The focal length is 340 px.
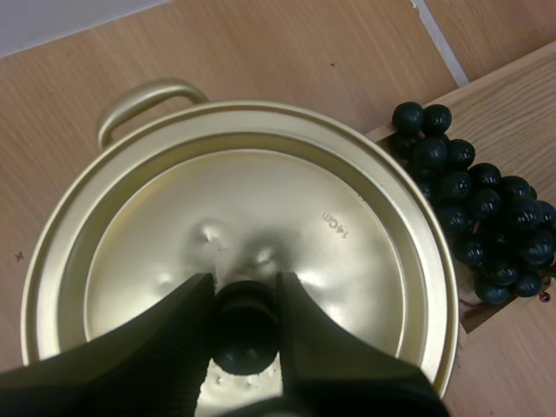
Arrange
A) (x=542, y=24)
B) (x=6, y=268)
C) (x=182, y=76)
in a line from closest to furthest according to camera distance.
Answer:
(x=6, y=268) → (x=182, y=76) → (x=542, y=24)

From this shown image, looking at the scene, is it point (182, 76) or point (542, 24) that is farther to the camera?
point (542, 24)

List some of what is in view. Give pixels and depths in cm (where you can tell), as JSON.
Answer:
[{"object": "pot handle", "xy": [148, 99], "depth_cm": 13.5}, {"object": "lid", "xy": [261, 226]}, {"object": "grapes", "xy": [473, 213], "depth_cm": 21.3}]

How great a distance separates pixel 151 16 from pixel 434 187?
0.225 m

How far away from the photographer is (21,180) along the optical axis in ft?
0.667

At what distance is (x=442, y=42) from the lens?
28.2 cm

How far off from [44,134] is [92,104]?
0.034 meters

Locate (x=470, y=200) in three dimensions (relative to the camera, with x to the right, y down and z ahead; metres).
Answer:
(0.118, -0.005, 0.214)

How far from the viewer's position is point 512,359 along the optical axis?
258 mm

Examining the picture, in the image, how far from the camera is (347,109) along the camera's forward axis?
0.255 metres

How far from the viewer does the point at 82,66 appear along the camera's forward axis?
219 mm

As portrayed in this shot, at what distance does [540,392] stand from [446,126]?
0.220 m

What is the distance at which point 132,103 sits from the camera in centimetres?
13.3

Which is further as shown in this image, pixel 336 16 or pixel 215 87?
pixel 336 16

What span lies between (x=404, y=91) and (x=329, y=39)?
2.82 inches

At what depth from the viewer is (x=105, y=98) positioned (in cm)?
21.9

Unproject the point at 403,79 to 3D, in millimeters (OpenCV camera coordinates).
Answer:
(95, -103, 269)

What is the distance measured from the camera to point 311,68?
25.3cm
